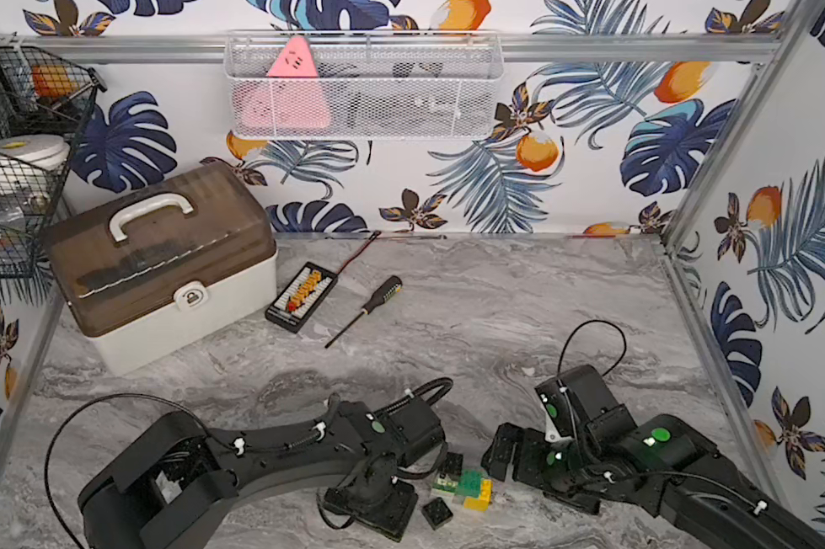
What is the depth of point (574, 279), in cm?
116.8
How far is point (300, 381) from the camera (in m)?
1.033
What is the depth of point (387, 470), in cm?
64.4
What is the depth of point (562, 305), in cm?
113.5
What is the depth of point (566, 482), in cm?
68.0
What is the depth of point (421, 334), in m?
1.091
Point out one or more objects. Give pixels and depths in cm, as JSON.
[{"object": "black yellow screwdriver", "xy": [393, 286], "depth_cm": 112.2}, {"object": "black bit holder case", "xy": [300, 299], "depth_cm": 110.9}, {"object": "black square brick", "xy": [436, 513], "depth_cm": 87.3}, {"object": "red black cable", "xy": [373, 236], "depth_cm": 123.6}, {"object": "white storage box", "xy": [158, 270], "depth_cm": 90.3}]
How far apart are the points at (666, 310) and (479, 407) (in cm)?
41.0
